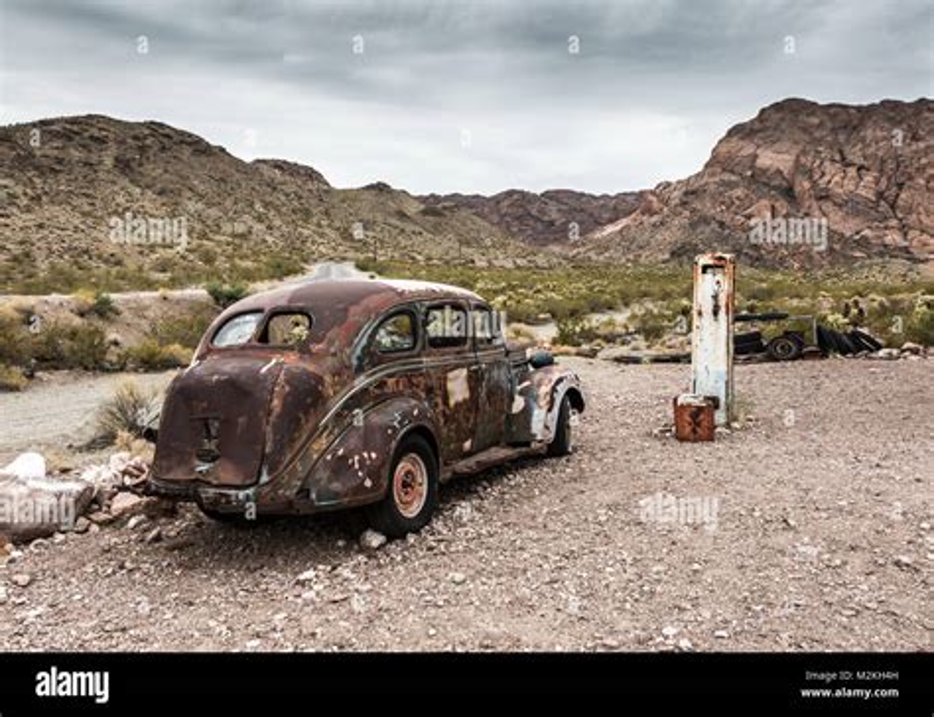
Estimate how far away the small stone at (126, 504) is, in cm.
666.8
